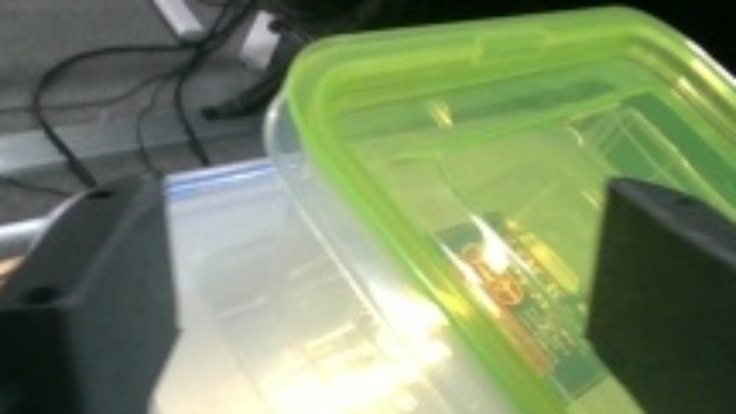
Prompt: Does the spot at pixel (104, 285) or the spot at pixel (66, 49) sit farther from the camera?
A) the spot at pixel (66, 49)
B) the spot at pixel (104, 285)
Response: A

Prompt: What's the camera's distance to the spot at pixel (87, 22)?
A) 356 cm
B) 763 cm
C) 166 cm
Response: C

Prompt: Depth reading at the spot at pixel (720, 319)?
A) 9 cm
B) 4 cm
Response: A

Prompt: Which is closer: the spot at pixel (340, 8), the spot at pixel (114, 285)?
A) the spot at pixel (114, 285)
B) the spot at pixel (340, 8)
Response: A

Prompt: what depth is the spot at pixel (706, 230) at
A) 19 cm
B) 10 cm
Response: B

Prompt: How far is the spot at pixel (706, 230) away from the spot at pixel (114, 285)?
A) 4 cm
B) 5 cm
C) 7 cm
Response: C

